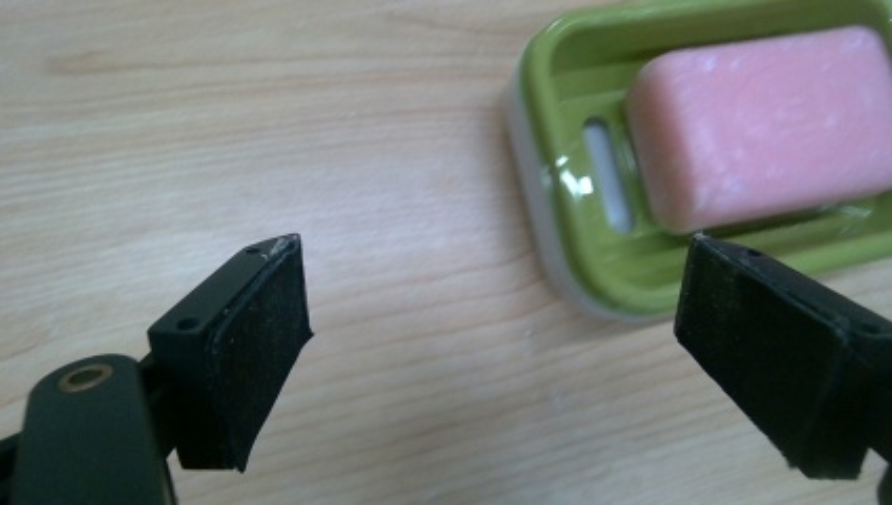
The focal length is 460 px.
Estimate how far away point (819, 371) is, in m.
0.062
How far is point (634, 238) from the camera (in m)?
0.153
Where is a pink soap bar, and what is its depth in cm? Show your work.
Position in the image: (760, 114)
Endpoints: (750, 43), (782, 213)
Span in pixels = √((782 - 750)² + (213 - 43)²) = 173 px
Actual span ≈ 5.1 cm
Depth = focal length · actual span / span in pixels = 460 · 5.1 / 173 = 13.6 cm
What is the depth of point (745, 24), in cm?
14.7
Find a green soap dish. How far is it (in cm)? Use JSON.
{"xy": [592, 261], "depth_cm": 13.2}
